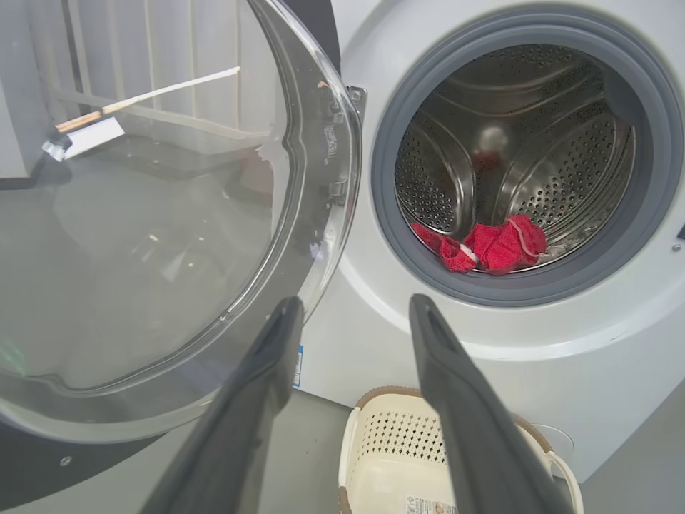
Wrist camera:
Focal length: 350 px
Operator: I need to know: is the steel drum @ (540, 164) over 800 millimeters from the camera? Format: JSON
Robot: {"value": false}
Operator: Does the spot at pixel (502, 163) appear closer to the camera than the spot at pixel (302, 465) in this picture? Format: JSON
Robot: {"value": false}
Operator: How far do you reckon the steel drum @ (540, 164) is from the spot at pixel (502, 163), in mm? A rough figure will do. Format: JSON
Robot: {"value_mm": 65}
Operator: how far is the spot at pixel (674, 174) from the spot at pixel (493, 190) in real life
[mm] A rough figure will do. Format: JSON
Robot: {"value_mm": 342}
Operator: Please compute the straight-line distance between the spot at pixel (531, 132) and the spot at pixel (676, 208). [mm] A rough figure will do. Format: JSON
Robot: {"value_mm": 306}
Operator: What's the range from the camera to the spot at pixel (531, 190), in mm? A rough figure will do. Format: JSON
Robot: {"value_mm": 641}
